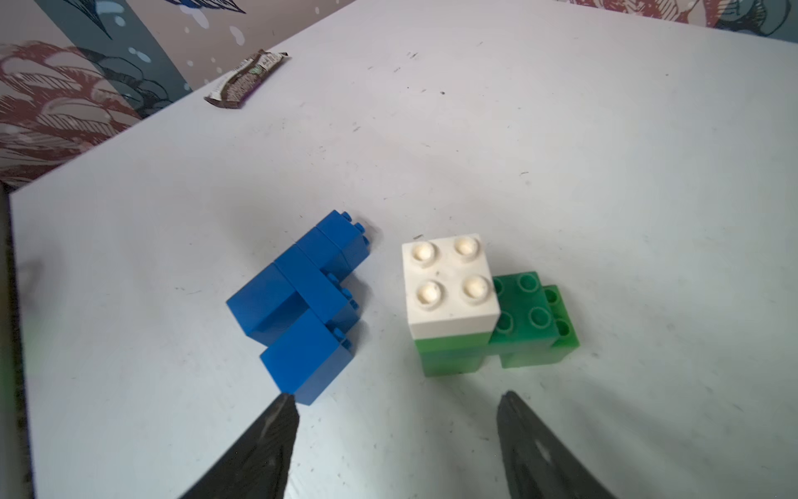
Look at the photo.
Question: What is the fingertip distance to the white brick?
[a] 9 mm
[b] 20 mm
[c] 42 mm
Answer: c

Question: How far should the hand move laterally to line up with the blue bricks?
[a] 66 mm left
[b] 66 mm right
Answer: a

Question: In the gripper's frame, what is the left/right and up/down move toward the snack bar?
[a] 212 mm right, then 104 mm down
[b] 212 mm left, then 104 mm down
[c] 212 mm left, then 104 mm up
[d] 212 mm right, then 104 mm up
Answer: c

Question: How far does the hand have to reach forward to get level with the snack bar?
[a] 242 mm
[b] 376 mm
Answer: b

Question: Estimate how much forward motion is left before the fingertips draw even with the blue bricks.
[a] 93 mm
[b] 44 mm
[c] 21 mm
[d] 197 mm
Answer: a

